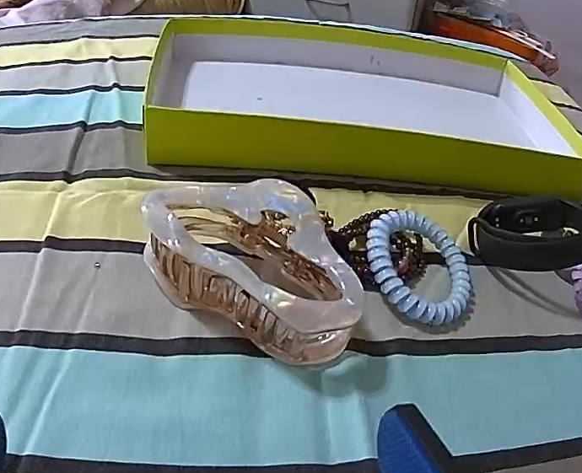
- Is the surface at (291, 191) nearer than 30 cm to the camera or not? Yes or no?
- Yes
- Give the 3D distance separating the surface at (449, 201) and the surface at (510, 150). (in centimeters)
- 4.7 cm
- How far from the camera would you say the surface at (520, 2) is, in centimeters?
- 129.7 cm
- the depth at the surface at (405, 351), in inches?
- 7.8 in
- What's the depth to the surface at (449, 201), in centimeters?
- 27.8 cm
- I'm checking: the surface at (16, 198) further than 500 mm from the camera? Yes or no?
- No
